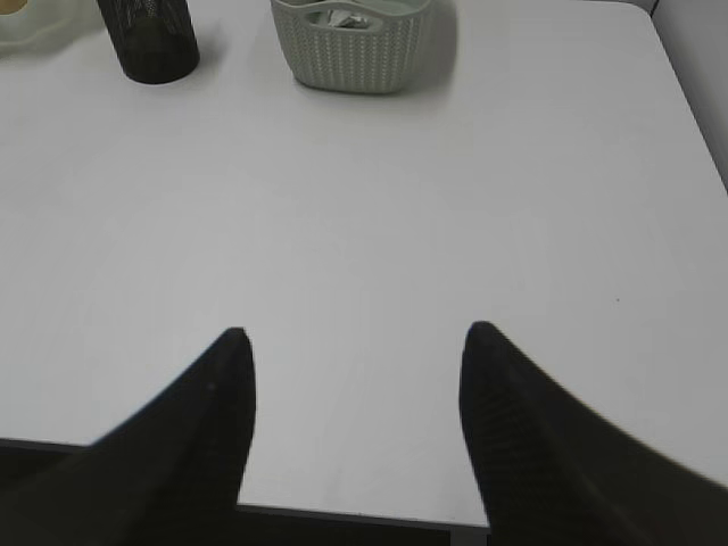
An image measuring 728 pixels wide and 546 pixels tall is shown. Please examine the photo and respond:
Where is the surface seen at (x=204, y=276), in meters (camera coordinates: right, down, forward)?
(-0.116, 0.018, 0.399)

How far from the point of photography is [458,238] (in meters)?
0.422

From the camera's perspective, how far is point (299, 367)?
354 millimetres

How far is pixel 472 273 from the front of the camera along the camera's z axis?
401 mm

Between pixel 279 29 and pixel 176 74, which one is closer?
pixel 279 29

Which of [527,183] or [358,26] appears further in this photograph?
[358,26]

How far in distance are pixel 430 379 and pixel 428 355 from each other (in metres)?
0.017

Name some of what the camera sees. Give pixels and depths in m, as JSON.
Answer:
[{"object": "pen holder", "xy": [148, 40], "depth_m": 0.517}, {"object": "basket", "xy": [353, 51], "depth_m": 0.491}]

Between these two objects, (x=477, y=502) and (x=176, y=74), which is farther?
(x=176, y=74)

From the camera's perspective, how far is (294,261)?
0.408 meters

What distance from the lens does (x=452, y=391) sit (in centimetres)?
34.4

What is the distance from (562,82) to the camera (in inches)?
21.46

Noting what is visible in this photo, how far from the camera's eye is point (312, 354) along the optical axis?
360 millimetres

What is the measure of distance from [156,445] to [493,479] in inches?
2.33

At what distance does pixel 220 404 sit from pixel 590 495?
0.192ft

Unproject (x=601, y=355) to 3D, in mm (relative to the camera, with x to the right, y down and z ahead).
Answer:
(151, 66, 361)

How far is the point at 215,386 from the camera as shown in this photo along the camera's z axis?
9.2 cm

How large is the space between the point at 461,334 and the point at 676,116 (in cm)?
31.5
